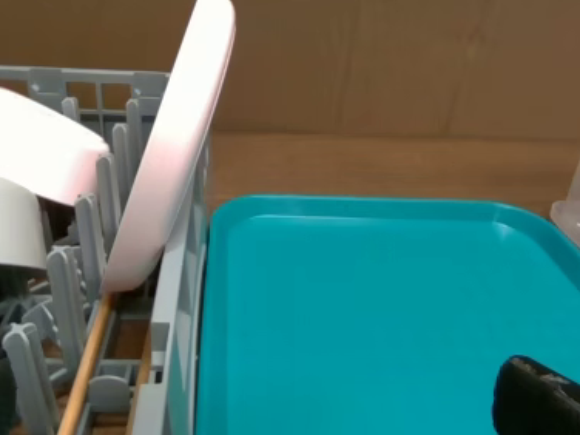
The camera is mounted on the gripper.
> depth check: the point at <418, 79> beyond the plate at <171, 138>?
Yes
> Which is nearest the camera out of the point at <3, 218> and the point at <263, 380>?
point at <3, 218>
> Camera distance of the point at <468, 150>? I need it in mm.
631
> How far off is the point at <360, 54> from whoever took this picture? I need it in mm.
580
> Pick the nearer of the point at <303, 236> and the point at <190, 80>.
point at <190, 80>
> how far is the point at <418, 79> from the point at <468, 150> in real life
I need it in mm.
108
